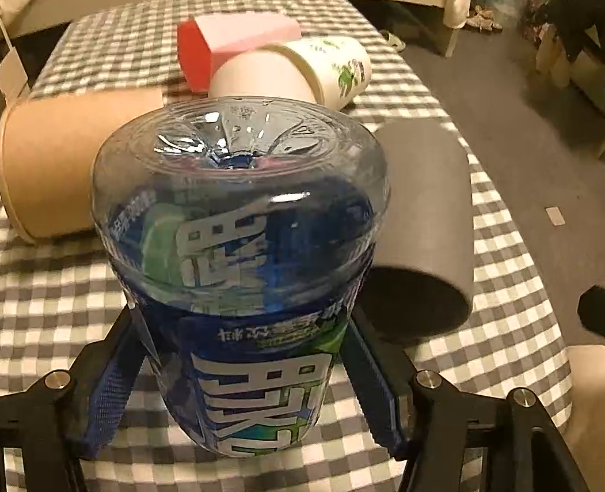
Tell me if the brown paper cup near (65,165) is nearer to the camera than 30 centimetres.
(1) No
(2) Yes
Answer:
2
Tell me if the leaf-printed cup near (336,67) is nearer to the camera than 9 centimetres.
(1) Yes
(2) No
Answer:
2
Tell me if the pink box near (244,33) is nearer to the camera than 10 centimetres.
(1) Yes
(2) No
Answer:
2
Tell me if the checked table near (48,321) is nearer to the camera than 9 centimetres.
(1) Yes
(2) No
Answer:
2
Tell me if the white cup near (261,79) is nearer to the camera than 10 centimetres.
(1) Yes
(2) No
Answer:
2
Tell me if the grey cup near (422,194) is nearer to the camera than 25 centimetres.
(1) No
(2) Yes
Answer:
2
